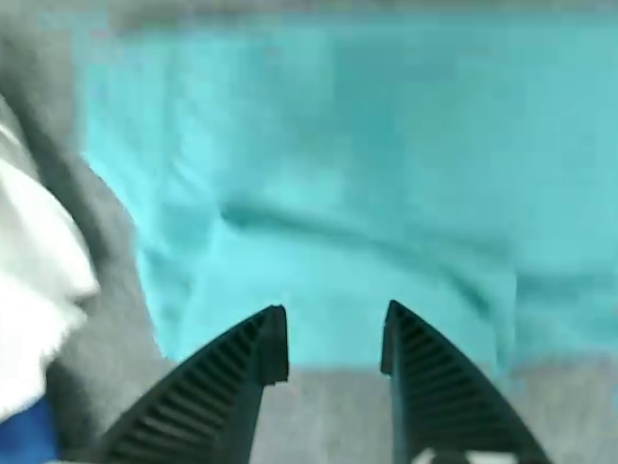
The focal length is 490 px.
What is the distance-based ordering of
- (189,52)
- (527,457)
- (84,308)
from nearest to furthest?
1. (527,457)
2. (189,52)
3. (84,308)

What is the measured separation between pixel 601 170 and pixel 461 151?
0.177 feet

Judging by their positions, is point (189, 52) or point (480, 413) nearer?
point (480, 413)

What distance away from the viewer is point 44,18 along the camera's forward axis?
179 millimetres

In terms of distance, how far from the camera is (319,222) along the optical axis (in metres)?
0.19

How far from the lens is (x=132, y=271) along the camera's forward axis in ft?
0.66

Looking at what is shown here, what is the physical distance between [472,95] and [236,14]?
9.1 cm

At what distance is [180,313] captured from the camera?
0.19 m

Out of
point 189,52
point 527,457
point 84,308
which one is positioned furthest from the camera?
point 84,308

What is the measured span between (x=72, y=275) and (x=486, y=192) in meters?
0.16

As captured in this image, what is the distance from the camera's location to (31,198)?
18.0 centimetres

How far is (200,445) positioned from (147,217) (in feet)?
0.39

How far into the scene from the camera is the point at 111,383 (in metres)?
0.21

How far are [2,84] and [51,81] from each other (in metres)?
0.02

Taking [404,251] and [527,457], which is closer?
[527,457]

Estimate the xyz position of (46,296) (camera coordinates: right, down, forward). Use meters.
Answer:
(-0.095, 0.023, 0.179)

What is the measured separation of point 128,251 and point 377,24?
0.13 meters

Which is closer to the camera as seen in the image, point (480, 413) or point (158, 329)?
point (480, 413)

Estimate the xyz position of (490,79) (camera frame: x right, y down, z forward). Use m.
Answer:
(0.067, -0.056, 0.183)

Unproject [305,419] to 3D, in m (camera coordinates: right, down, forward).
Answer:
(-0.002, 0.084, 0.220)

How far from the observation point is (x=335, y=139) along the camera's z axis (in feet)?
0.61

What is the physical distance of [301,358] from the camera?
0.645ft

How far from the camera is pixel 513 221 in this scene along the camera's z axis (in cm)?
19.4
